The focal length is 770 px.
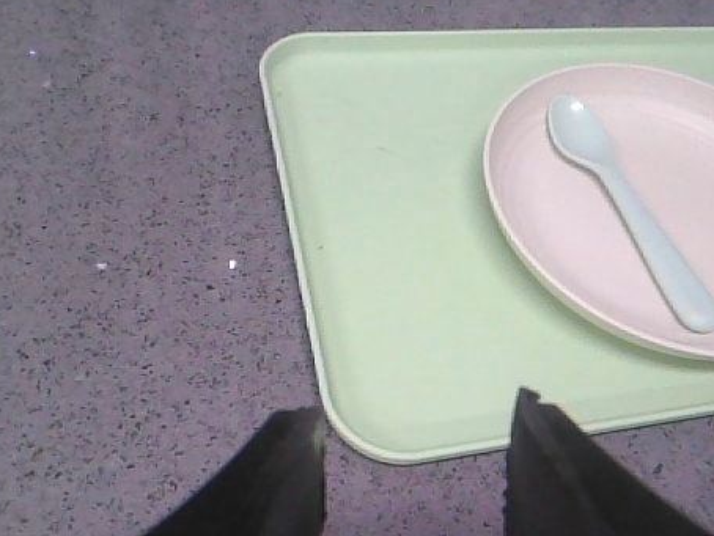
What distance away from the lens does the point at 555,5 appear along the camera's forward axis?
53.0 cm

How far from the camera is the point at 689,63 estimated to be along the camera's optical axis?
503 mm

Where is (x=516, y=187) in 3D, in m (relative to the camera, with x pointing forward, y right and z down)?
(0.403, 0.084, -0.042)

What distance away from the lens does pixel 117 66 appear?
1.447 ft

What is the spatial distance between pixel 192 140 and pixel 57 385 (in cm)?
15.0

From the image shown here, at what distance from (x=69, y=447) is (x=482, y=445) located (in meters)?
0.16

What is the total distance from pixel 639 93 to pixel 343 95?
0.18 meters

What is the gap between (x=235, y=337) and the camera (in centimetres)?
34.5

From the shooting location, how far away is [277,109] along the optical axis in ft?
1.41

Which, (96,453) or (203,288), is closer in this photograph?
(96,453)

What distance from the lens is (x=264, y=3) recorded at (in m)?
0.49

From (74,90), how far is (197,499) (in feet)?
1.25

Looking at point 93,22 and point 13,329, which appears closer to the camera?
point 13,329

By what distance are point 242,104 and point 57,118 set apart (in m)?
0.09

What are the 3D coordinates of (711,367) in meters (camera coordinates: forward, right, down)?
(0.356, 0.168, 0.047)

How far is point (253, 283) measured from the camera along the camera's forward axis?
0.36 m

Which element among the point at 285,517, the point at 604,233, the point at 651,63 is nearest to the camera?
the point at 285,517

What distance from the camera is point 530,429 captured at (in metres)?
0.10

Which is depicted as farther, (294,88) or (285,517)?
(294,88)

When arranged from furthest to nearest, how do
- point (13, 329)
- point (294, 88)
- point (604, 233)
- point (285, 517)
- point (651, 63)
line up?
point (651, 63)
point (294, 88)
point (604, 233)
point (13, 329)
point (285, 517)

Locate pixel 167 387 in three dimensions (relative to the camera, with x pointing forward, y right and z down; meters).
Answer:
(0.327, -0.078, 0.050)

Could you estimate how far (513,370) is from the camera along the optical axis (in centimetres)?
34.7

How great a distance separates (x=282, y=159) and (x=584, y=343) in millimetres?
176
